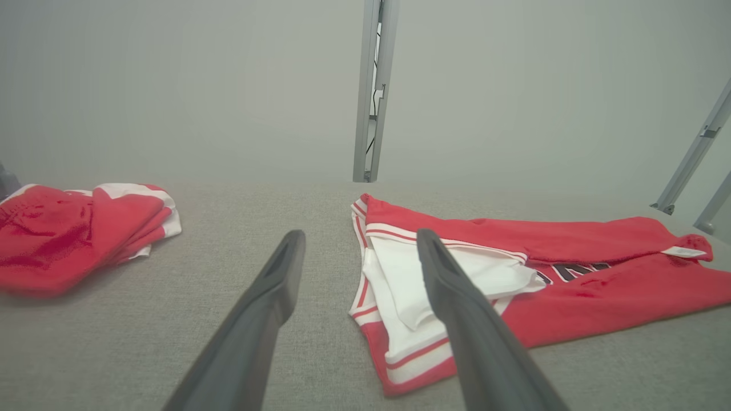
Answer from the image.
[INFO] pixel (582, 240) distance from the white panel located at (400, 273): 9.2 inches
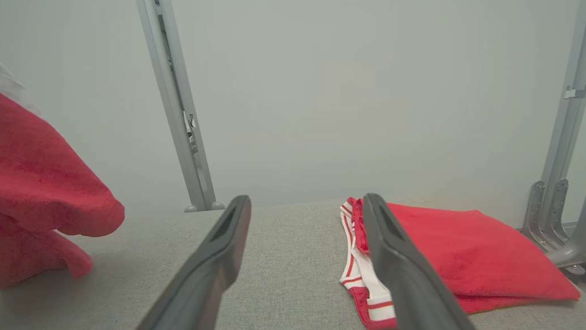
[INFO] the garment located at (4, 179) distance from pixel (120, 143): 22.8 inches
